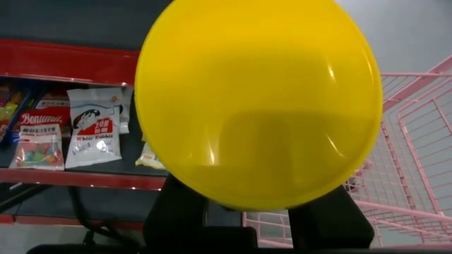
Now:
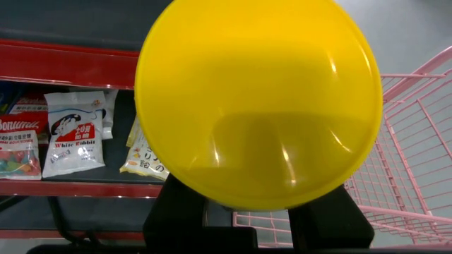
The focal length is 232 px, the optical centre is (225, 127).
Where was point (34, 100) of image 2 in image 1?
[58, 96]
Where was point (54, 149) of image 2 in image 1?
[75, 142]
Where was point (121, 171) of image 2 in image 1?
[136, 164]
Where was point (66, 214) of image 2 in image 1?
[85, 204]
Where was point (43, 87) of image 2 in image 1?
[66, 84]
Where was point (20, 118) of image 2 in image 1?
[45, 113]
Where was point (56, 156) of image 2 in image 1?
[77, 148]
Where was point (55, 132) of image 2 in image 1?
[77, 126]
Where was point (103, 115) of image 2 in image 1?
[120, 110]
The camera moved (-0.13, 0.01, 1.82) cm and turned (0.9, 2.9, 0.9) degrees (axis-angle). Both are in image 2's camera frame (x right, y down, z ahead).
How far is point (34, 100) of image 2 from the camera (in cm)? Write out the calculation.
Same point in image 1: (58, 96)
Lens distortion: small
With the camera's turn undone = (58, 96) rotated by (-0.9, -2.9, -0.9) degrees = (39, 101)
Shift in x = 39 − 34 = 5 px, too small to triangulate
Depth by eye ≈ 62.9 cm
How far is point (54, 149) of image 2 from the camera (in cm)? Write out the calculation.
Same point in image 1: (75, 142)
Lens distortion: small
With the camera's turn undone = (75, 142) rotated by (-0.9, -2.9, -0.9) degrees = (58, 149)
Shift in x = 58 − 54 = 4 px, too small to triangulate
Depth by eye ≈ 56.2 cm
